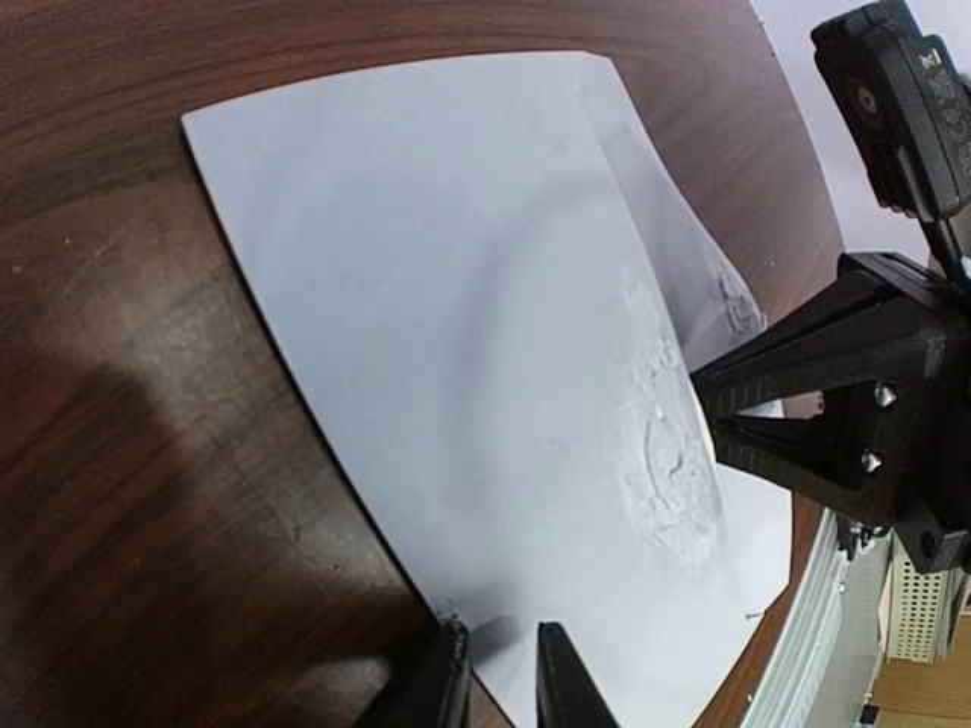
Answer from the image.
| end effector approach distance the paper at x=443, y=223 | 41 mm. |
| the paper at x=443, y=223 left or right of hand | Left. |
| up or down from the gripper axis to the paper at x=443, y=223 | Up. |
